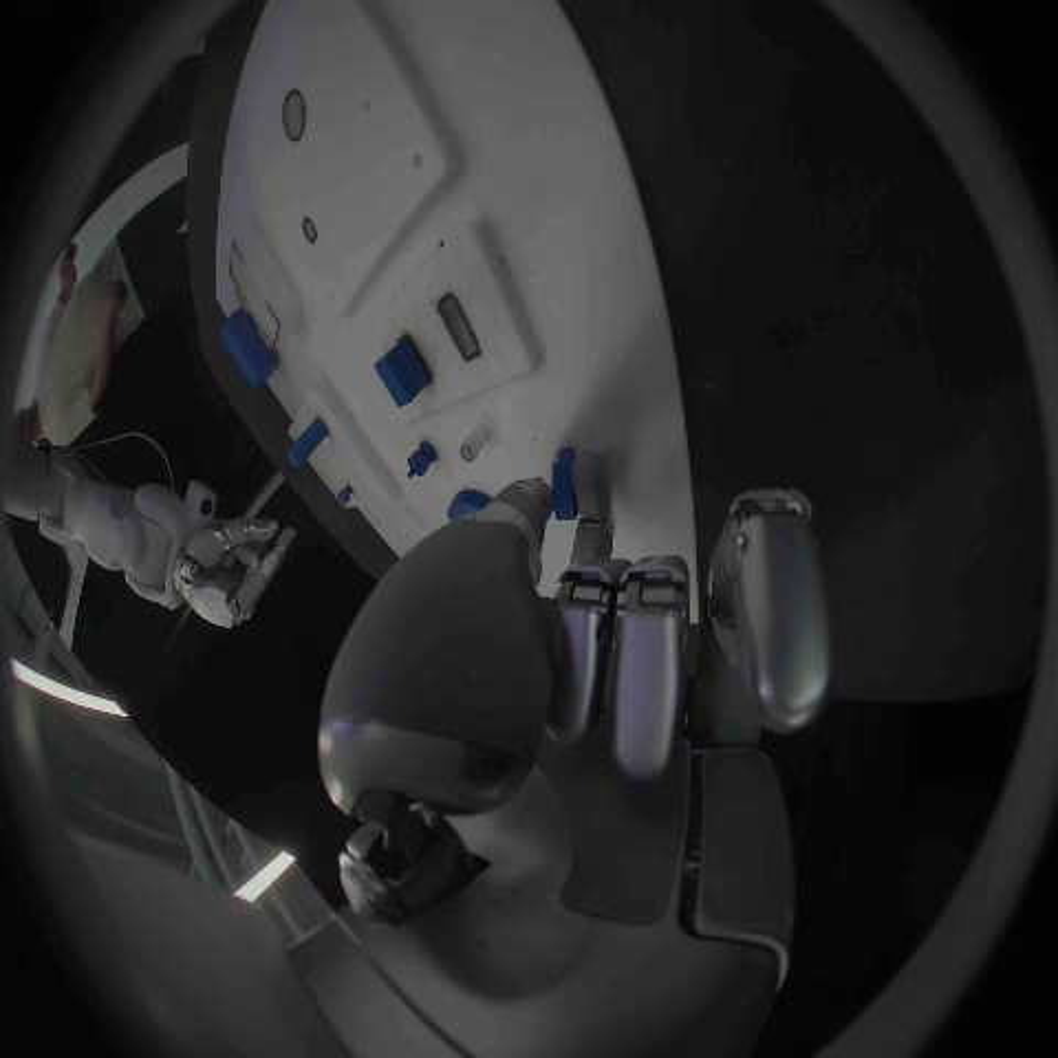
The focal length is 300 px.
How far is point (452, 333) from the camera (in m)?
0.111
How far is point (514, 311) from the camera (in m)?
0.099
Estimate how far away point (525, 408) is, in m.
0.135
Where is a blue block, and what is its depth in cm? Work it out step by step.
Location: (402, 369)
Edges: (391, 351), (416, 393)
Size in the image = √((416 - 391)² + (393 - 351)²) = 49 px
Physical size ≈ 2.0 cm
Depth = focal length · physical size / size in the image = 300 · 2.0 / 49 = 12.2 cm
